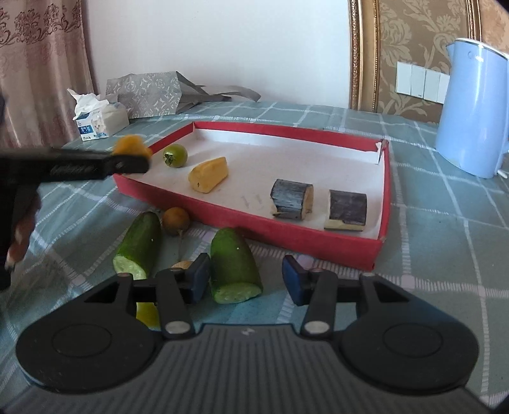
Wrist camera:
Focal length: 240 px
1. need width of the small brown fruit
(A) 1.7 cm
(B) 0.6 cm
(C) 2.8 cm
(D) 1.0 cm
C
2. Please tell me whether the small brown fruit or the tissue pack is farther from the camera.
(A) the small brown fruit
(B) the tissue pack
B
3. Please determine how far apart the small brown fruit at (176, 220) and the tissue pack at (99, 121) are.
(A) 24.2 cm
(B) 92.5 cm
(C) 180.8 cm
(D) 47.3 cm
D
